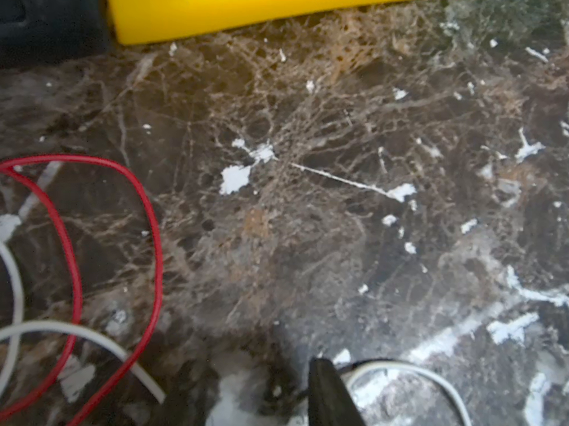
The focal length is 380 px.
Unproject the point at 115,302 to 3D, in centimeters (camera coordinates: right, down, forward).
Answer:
(-4.5, 2.2, 10.0)

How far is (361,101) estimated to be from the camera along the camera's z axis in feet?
0.431

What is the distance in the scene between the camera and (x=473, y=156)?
0.462 feet

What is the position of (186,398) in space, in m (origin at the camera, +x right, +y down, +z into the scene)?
(-0.021, 0.036, 0.083)

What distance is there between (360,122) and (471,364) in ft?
0.258

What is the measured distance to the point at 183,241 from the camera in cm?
10.7

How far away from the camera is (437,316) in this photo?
12.6cm

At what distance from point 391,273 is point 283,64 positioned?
0.073 m

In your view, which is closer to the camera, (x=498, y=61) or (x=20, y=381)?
(x=20, y=381)

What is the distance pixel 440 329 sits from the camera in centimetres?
12.6

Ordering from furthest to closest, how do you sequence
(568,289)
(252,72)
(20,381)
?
(568,289)
(252,72)
(20,381)

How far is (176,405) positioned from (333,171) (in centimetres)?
7.6

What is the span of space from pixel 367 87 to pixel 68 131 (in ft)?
0.320

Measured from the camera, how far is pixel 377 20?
0.139 meters

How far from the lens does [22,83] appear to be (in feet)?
0.329

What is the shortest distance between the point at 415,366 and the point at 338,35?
104 millimetres

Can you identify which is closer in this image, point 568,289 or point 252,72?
point 252,72

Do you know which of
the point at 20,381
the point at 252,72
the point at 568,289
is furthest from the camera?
the point at 568,289

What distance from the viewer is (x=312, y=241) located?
11.8 centimetres

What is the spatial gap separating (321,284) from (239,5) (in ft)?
0.250

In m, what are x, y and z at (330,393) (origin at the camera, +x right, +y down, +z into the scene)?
(0.009, 0.036, 0.087)

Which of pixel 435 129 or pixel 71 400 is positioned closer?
pixel 71 400

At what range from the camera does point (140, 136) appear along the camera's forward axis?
0.108 meters
